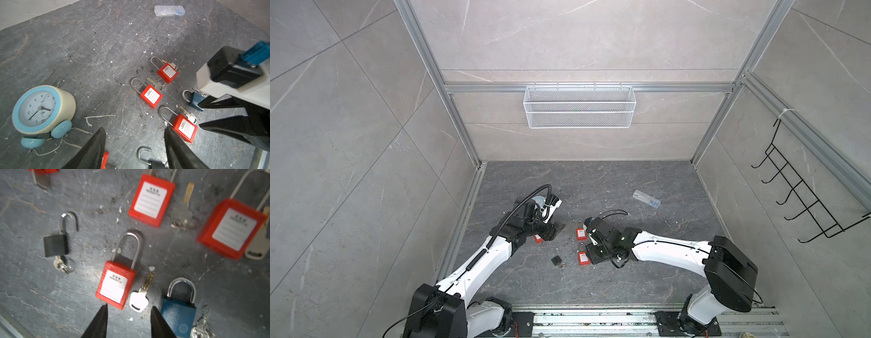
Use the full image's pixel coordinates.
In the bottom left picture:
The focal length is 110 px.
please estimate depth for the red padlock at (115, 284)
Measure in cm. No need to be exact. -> About 13 cm
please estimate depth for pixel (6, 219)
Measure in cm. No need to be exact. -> About 17 cm
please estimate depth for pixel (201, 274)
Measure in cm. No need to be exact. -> About 14 cm
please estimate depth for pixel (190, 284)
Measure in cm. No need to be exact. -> About 14 cm
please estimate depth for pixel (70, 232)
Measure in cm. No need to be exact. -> About 16 cm
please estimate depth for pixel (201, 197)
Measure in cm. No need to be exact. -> About 13 cm
